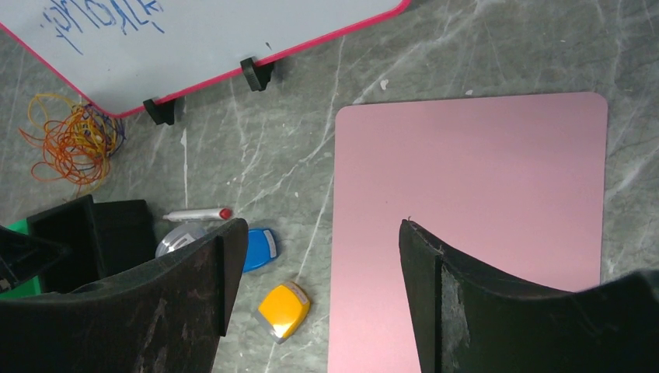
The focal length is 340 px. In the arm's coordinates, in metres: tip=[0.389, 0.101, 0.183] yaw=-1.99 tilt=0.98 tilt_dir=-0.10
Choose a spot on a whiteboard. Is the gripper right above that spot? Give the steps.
Whiteboard: at (134, 50)
Going straight down, the gripper lands at: (409, 212)
Error right in the picture ≈ -0.271 m
Error up in the picture ≈ 0.167 m
Picture right, in the arm's axes = (cos(yaw), sin(yaw)) = (cos(-1.99), sin(-1.99)) = (-0.407, -0.913)
Picture up, in the arm's axes = (-sin(yaw), cos(yaw)) = (0.913, -0.407)
Move = error right × picture right + error up × picture up = -0.271 × (-0.407, -0.913) + 0.167 × (0.913, -0.407) = (0.263, 0.179) m
Target = tip + move = (0.389, 0.101) + (0.263, 0.179) = (0.652, 0.280) m
Length of the move = √(0.263² + 0.179²) = 0.318 m
Lined up (within 0.02 m)? 0.318 ≥ 0.02, so no
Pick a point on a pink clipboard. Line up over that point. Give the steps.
Pink clipboard: at (483, 166)
Going straight down, the gripper lands at: (409, 212)
Error right in the picture ≈ 0.063 m
Error up in the picture ≈ 0.040 m
Picture right, in the arm's axes = (cos(yaw), sin(yaw)) = (cos(-1.99), sin(-1.99)) = (-0.407, -0.913)
Picture up, in the arm's axes = (-sin(yaw), cos(yaw)) = (0.913, -0.407)
Move = error right × picture right + error up × picture up = 0.063 × (-0.407, -0.913) + 0.040 × (0.913, -0.407) = (0.011, -0.074) m
Target = tip + move = (0.389, 0.101) + (0.011, -0.074) = (0.400, 0.027) m
Length of the move = √(0.011² + (-0.074)²) = 0.075 m
Lined up before moving (within 0.02 m)? 0.075 ≥ 0.02, so no
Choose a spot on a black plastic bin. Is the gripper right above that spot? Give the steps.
Black plastic bin: at (103, 229)
Going straight down, the gripper lands at: (409, 212)
Error right in the picture ≈ -0.328 m
Error up in the picture ≈ -0.023 m
Picture right, in the arm's axes = (cos(yaw), sin(yaw)) = (cos(-1.99), sin(-1.99)) = (-0.407, -0.913)
Picture up, in the arm's axes = (-sin(yaw), cos(yaw)) = (0.913, -0.407)
Move = error right × picture right + error up × picture up = -0.328 × (-0.407, -0.913) + (-0.023) × (0.913, -0.407) = (0.112, 0.309) m
Target = tip + move = (0.389, 0.101) + (0.112, 0.309) = (0.501, 0.410) m
Length of the move = √(0.112² + 0.309²) = 0.329 m
Lined up (within 0.02 m)? 0.329 ≥ 0.02, so no
